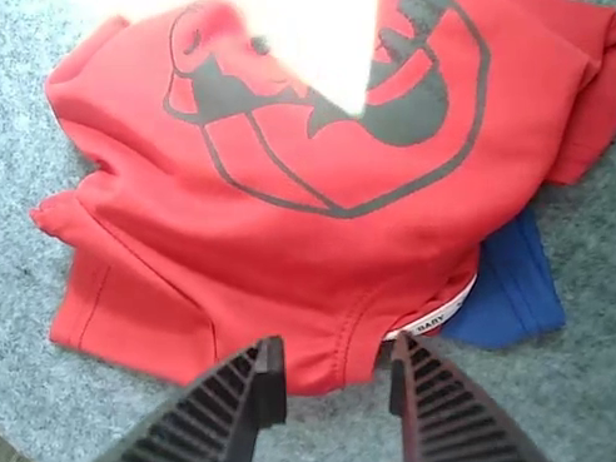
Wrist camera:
Going straight from the black emblem located at (331,120) to the surface at (545,274) covers 0.119 meters.
In camera coordinates, the black emblem located at (331,120) has a depth of 0.225 meters.
In this image, the depth of the surface at (339,205) is roughly 0.215 meters.
Of the surface at (422,287) and the surface at (48,3), the more remote from the camera is the surface at (48,3).
The depth of the surface at (348,332) is 0.241 meters.
The surface at (292,53) lies at roughly 0.234 meters from the camera.
